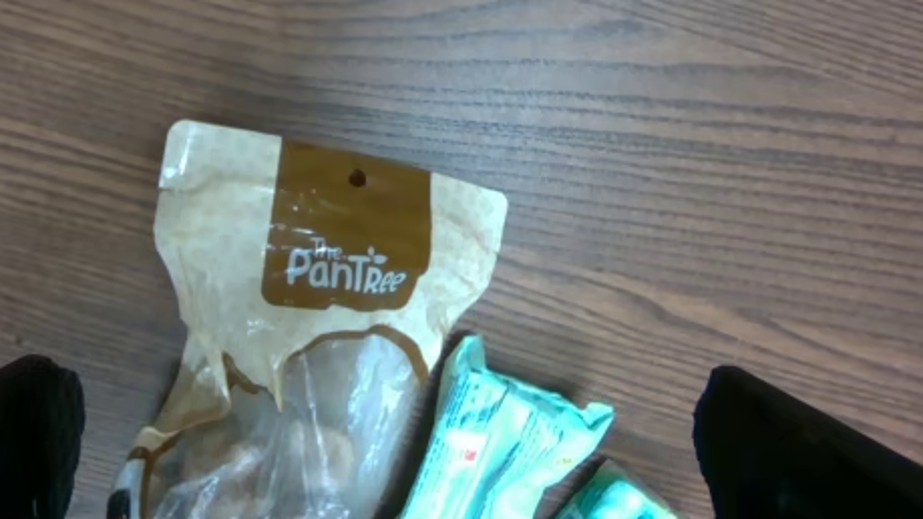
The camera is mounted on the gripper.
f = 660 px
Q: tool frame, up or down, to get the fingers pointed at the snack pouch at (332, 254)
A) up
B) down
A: B)
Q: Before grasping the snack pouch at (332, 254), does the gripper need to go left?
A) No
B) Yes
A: B)
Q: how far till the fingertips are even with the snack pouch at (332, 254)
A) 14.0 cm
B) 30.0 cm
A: A)
